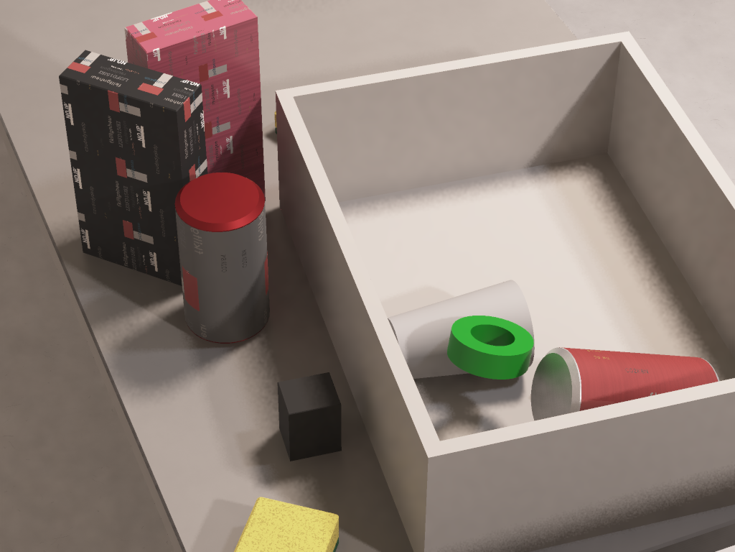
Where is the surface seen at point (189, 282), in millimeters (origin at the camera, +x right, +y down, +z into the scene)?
(-133, 5, 1339)

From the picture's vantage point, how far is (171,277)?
1.418m

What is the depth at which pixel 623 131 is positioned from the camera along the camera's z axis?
1496mm

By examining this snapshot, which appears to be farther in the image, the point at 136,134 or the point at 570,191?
the point at 570,191

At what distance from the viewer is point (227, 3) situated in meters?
1.382

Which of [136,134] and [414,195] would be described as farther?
[414,195]

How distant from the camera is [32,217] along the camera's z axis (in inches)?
96.59

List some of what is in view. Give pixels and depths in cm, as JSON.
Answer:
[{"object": "block", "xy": [309, 416], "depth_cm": 125.8}]

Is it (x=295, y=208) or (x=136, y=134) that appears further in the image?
(x=295, y=208)

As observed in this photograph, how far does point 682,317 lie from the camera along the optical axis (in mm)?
1393

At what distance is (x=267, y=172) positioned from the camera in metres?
1.525

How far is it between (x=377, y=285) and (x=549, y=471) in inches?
11.58

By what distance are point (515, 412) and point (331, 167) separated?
277 millimetres

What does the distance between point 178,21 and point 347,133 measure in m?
0.171

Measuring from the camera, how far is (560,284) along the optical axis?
1.419 metres

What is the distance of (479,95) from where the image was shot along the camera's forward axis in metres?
1.459

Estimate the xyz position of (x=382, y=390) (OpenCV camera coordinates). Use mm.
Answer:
(10, 79, 1227)

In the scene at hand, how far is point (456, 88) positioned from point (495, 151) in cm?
8.3
